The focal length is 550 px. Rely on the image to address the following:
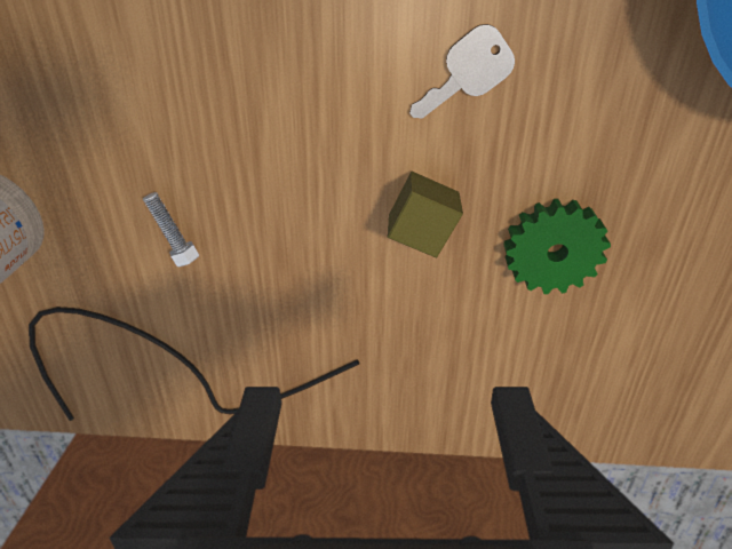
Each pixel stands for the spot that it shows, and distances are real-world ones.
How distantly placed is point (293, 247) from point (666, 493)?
1.596 m

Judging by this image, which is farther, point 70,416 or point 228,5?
point 70,416

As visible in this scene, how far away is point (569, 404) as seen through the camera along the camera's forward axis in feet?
1.095

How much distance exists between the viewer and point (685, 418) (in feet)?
1.094

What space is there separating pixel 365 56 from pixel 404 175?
0.186 feet

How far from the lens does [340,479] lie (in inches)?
28.78

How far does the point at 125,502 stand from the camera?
70.1cm

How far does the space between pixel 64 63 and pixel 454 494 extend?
2.146ft

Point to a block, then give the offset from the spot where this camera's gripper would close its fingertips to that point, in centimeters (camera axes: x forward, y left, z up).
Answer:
(424,214), offset (8.3, -2.0, 6.2)

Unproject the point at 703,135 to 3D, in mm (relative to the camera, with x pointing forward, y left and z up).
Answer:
(242, -150, 62)

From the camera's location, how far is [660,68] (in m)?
0.229

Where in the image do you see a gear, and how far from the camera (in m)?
(549,232), 0.261 m

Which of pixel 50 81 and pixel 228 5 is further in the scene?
pixel 50 81

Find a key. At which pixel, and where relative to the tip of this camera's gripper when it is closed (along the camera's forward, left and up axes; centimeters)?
(470,68), offset (7.0, -3.8, 12.3)

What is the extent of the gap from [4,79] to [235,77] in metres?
0.108

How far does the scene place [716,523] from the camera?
154.1cm

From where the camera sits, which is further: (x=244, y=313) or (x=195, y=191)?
(x=244, y=313)

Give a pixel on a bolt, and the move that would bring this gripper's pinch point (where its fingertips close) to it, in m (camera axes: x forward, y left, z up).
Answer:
(170, 231), offset (0.115, 0.104, 0.057)

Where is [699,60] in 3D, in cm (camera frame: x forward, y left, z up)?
(22.6, -13.8, 8.9)

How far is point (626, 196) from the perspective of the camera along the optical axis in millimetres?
260

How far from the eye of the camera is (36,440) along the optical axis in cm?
154.5
